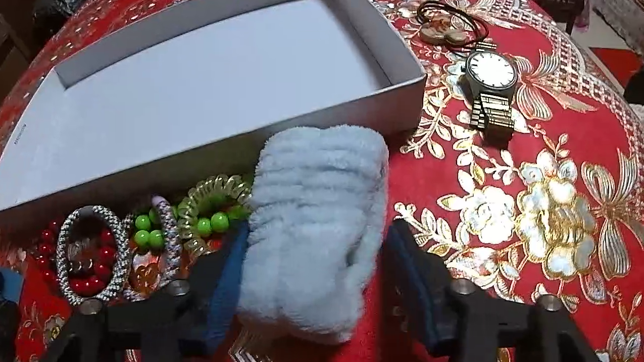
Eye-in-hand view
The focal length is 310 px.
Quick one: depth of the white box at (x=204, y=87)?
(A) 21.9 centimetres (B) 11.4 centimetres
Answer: (A)
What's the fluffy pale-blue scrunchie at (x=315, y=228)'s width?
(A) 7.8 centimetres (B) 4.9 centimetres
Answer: (B)
